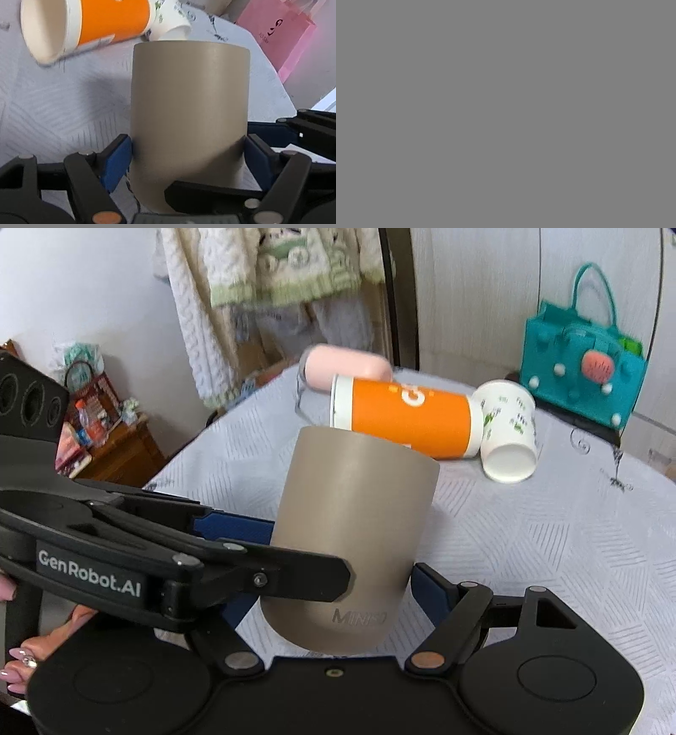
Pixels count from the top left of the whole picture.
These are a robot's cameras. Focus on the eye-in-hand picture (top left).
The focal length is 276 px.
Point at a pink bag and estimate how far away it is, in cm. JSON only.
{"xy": [285, 28], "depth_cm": 94.8}
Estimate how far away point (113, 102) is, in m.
0.257
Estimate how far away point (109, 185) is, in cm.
10.1
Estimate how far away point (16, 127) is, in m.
0.181
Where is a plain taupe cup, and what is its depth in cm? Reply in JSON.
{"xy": [188, 101], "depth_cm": 13.6}
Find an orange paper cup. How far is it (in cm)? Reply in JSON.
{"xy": [82, 15], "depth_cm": 21.6}
